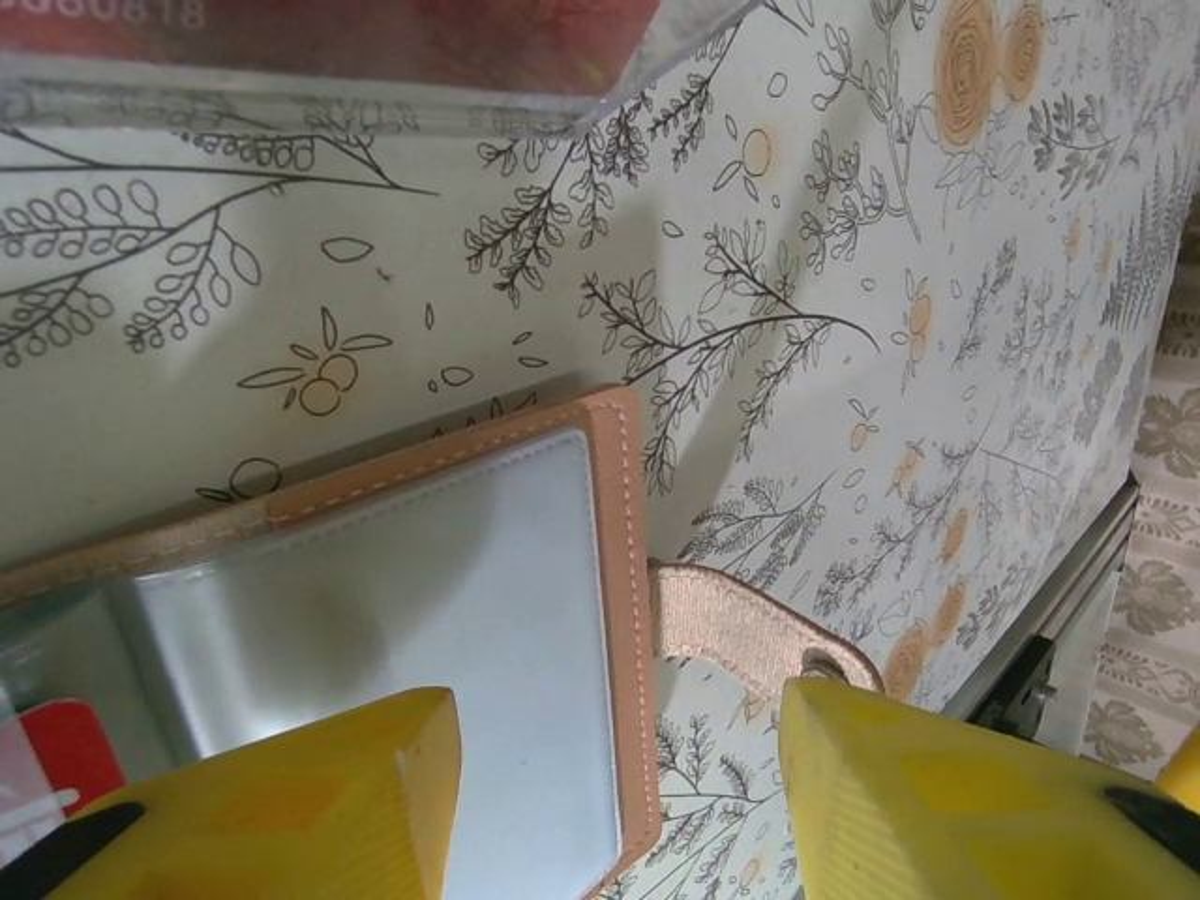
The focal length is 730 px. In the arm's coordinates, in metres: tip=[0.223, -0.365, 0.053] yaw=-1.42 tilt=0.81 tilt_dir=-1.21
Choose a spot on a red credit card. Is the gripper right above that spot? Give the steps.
Red credit card: pixel (497, 45)
Going straight down, the gripper lands at: (516, 655)
Offset right in the picture: about 0.002 m
Offset up in the picture: about 0.081 m
Picture right, in the arm's axes = (cos(yaw), sin(yaw)) = (cos(-1.42), sin(-1.42)) = (0.150, -0.989)
Picture up, in the arm's axes = (-sin(yaw), cos(yaw)) = (0.989, 0.150)
Move = offset right * picture right + offset up * picture up = 0.002 * (0.150, -0.989) + 0.081 * (0.989, 0.150) = (0.080, 0.010) m
Goal = tip + move = (0.223, -0.365) + (0.080, 0.010) = (0.303, -0.355) m
Length of the move = sqrt(0.080^2 + 0.010^2) = 0.081 m
Lined up (within 0.02 m)? 0.081 >= 0.02, so no
